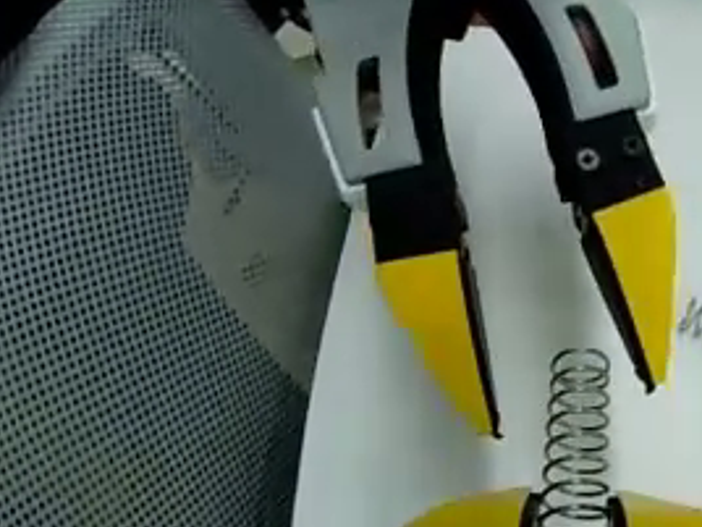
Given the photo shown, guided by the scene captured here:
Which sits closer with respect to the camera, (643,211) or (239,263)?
(643,211)

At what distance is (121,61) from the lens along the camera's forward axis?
21.8 centimetres

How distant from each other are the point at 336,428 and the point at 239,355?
57 mm

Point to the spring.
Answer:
[577, 433]

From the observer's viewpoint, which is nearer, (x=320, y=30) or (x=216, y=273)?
(x=320, y=30)

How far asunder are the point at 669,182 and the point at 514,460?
0.167 metres

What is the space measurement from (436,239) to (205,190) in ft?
0.491

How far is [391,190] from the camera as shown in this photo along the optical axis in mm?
138

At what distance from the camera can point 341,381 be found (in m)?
0.241

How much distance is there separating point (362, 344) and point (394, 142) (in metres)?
0.128

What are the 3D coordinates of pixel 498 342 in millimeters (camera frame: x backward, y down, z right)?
(-229, 34, 62)

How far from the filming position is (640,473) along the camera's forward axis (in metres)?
0.178

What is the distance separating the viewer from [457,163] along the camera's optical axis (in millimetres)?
298

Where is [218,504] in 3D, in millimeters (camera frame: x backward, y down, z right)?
(-225, 102, -66)

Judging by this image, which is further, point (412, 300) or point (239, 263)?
point (239, 263)

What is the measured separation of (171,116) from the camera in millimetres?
238

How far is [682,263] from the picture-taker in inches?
8.75

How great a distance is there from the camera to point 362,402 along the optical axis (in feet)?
0.763
